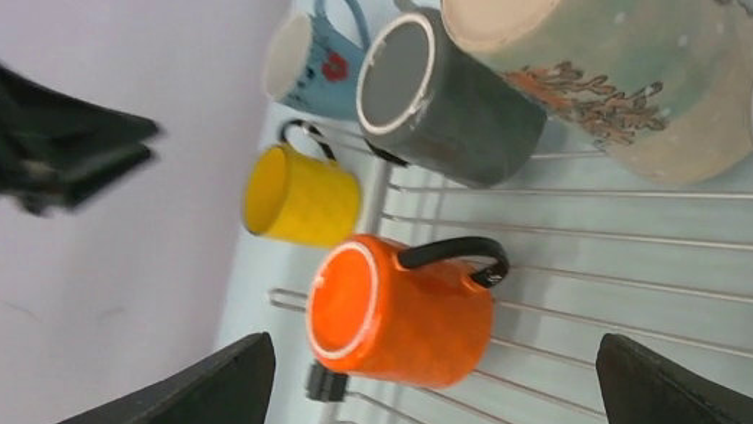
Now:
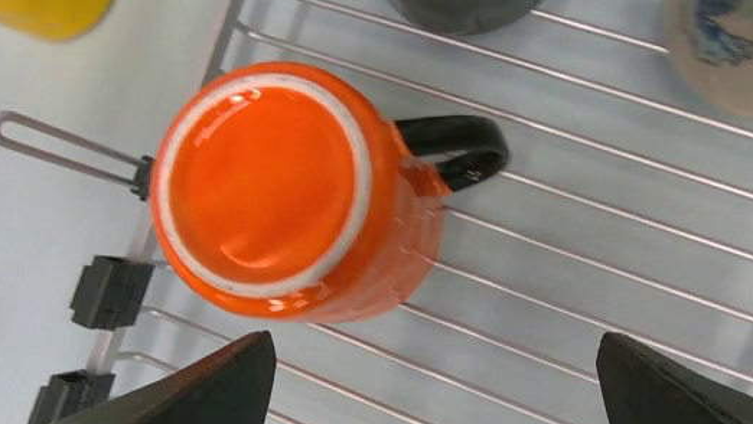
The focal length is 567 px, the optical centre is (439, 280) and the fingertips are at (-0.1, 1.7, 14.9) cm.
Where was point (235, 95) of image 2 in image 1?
[332, 258]
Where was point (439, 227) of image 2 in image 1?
[487, 314]
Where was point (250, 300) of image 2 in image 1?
[338, 360]
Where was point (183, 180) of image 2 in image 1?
[315, 305]
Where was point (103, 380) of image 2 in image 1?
out of view
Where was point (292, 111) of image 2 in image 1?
[351, 259]
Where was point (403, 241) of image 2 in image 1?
[425, 319]
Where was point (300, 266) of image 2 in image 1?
[354, 335]
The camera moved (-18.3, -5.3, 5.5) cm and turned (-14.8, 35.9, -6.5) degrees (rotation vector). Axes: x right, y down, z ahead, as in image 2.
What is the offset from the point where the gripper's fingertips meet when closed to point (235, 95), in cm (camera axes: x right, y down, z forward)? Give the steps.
Match in image 1: (332, 258)
Lens distortion: small
With the camera's turn undone = (332, 258) rotated by (14.8, -35.9, 6.5) degrees = (-171, 9)
Parallax in x = -171 - 235 = -406 px
Pixels from centre = -171 - 439 = -610 px
Depth = (focal length * move right - pixels from centre * move ahead) / parallax = (567 * (-18.3) - (-610) * 5.5) / (-406) = (-10376.1 - (-3355)) / (-406) = -7021.1 / (-406) = 17.3 cm
Right of the camera = (x - centre x) * depth / focal length = (235 - 439) * 17.3 / 567 = -6.2 cm
Down from the camera = (y - centre y) * depth / focal length = (95 - 280) * 17.3 / 567 = -5.6 cm
Offset = (right, down, depth) - fingertips = (-6.2, -5.6, 17.3) - (-0.1, 1.7, 14.9) = (-6.1, -7.3, 2.4) cm
Would closing now pinch that exact spot? no
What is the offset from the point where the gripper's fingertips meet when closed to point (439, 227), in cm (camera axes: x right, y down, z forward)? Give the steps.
Match in image 1: (487, 314)
Lens distortion: small
With the camera's turn undone = (487, 314) rotated by (14.8, -35.9, 6.5) degrees = (97, 137)
Parallax in x = 97 - 439 = -342 px
Pixels from centre = 97 - 439 = -342 px
Depth = (focal length * move right - pixels from centre * move ahead) / parallax = (567 * (-18.3) - (-342) * 5.5) / (-342) = (-10376.1 - (-1881)) / (-342) = -8495.1 / (-342) = 24.8 cm
Right of the camera = (x - centre x) * depth / focal length = (439 - 439) * 24.8 / 567 = 0.0 cm
Down from the camera = (y - centre y) * depth / focal length = (227 - 280) * 24.8 / 567 = -2.3 cm
Offset = (right, down, depth) - fingertips = (0.0, -2.3, 24.8) - (-0.1, 1.7, 14.9) = (0.1, -4.0, 9.9) cm
Would closing now pinch that exact spot? no
